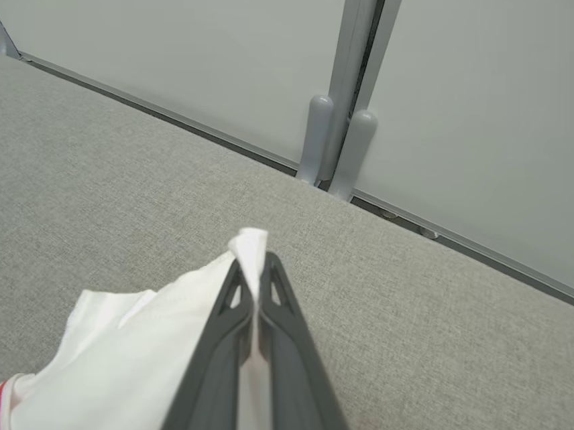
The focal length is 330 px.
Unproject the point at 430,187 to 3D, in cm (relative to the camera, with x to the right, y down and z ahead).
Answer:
(21.3, -4.0, 52.5)

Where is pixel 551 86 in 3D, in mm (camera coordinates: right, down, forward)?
(259, -126, 355)

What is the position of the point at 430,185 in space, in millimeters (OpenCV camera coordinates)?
(211, -42, 521)

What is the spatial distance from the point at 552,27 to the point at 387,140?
20.6 centimetres

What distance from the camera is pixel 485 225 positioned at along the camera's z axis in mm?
529

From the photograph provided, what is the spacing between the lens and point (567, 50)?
33.1cm

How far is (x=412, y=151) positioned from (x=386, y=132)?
0.046 meters

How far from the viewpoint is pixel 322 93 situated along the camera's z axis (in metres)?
0.488

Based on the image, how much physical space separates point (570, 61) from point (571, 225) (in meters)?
0.229

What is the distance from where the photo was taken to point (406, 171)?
1.709ft

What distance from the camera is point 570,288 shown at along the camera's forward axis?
522 mm

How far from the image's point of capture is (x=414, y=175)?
1.707 ft

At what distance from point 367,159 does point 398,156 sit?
4.7 cm

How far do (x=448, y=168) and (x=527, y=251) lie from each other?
0.606ft

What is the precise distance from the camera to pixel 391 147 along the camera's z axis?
1.636 feet

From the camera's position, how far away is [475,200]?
50.6cm

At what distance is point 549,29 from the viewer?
32.3 cm
